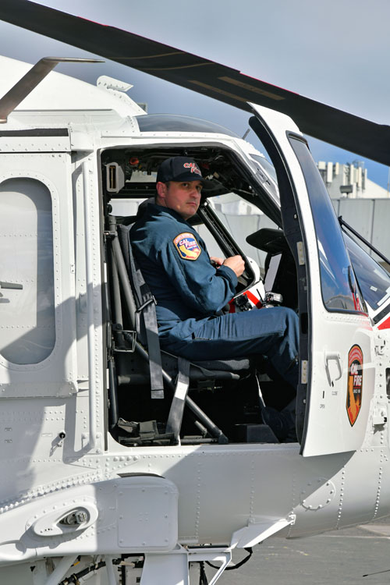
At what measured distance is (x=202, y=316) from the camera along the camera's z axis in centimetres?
756

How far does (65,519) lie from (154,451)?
23.0 inches

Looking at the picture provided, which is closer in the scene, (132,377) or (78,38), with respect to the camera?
(132,377)

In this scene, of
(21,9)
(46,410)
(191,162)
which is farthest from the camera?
(21,9)

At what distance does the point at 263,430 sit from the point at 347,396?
26.5 inches

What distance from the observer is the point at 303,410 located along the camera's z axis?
20.6 ft

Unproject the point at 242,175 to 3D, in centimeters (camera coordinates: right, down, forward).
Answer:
(27, -67, 795)

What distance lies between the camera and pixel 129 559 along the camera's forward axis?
312 inches

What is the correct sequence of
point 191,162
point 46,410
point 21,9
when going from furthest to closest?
point 21,9, point 191,162, point 46,410

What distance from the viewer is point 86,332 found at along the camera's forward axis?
6547mm

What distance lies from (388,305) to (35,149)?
2240mm

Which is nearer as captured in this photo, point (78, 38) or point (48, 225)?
point (48, 225)

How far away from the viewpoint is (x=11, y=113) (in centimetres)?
718

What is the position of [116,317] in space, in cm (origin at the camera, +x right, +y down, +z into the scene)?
(-41, 13, 724)

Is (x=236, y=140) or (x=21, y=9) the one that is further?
(x=21, y=9)

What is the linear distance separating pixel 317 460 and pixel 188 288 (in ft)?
3.60

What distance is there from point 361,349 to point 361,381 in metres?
0.16

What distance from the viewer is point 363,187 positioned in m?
66.7

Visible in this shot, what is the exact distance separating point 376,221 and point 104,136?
91.8 feet

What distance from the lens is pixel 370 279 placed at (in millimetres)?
7910

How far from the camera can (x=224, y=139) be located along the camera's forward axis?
7.46 m

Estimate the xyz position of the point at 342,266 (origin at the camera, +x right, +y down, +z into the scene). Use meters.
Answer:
(0.74, -0.13, 6.90)

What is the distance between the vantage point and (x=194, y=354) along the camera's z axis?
7.25 m
